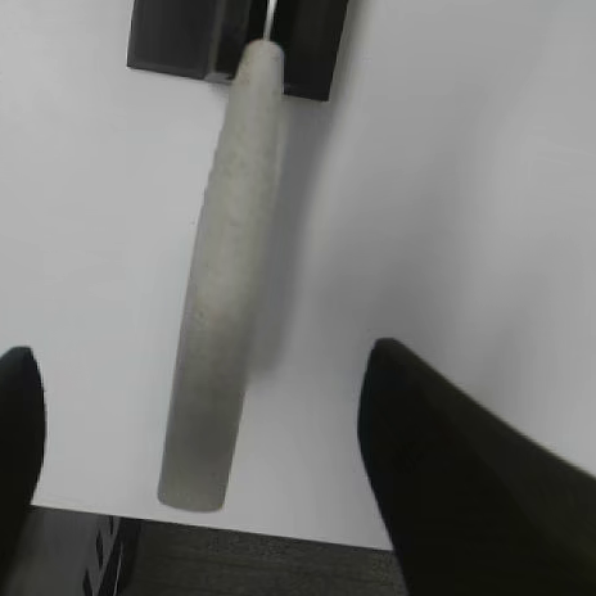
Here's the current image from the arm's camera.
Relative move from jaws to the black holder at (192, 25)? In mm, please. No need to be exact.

2 left, 57 up, 148 forward

